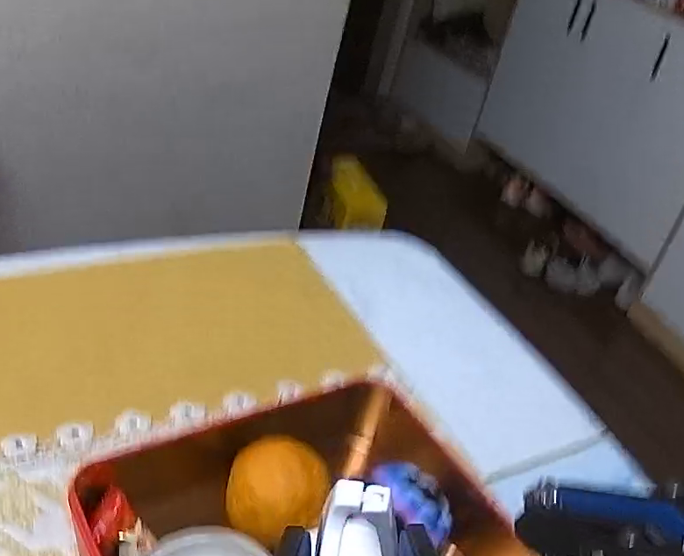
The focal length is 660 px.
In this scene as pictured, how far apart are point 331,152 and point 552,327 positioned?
111.4 centimetres

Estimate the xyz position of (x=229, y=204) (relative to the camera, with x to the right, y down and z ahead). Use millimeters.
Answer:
(-235, -157, 1366)

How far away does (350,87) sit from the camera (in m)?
3.11

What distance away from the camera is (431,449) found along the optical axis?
0.33 meters

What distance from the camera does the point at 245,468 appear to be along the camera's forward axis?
301 millimetres

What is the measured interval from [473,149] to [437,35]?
0.61 meters

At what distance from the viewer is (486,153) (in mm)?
2672

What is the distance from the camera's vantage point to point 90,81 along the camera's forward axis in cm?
105.9

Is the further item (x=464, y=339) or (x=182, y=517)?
(x=464, y=339)

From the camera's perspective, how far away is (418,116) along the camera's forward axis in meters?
2.93

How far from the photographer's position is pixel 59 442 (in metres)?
0.35

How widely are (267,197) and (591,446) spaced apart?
3.474 feet

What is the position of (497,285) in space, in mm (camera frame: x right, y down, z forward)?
(485, 16, 2024)

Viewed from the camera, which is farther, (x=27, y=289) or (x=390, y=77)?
(x=390, y=77)

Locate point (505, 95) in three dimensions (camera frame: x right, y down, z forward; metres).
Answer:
(0.626, -0.728, 2.452)

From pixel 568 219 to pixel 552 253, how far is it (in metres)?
0.30

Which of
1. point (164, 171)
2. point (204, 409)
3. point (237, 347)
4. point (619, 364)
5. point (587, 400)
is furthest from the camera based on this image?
point (619, 364)

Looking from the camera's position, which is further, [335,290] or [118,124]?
[118,124]

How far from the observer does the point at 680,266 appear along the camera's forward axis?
6.173 ft

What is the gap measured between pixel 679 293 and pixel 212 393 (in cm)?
187.7

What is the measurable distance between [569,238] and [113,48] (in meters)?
1.78

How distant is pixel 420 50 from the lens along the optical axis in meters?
2.86

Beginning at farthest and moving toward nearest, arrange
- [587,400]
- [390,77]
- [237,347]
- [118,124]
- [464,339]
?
[390,77], [587,400], [118,124], [464,339], [237,347]
